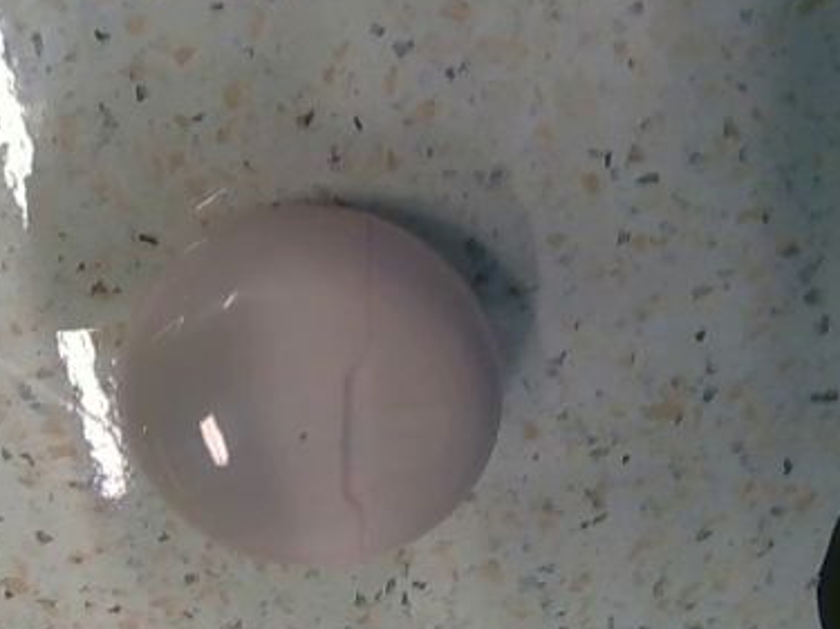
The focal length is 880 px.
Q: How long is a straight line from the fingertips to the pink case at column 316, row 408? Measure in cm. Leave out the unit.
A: 2.2
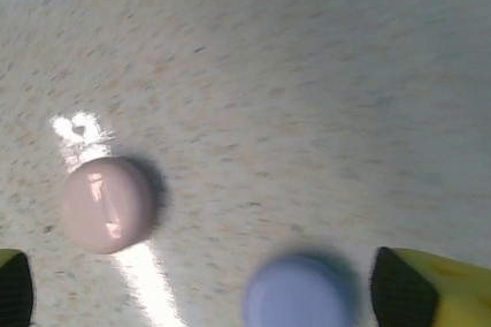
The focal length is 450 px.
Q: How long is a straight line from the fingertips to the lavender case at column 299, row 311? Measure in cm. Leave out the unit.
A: 12.5
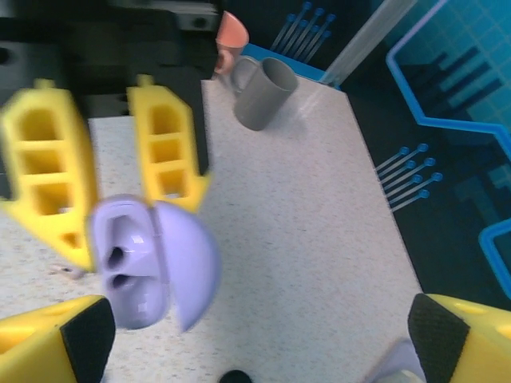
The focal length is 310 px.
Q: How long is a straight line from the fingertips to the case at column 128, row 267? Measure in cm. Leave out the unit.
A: 4.6
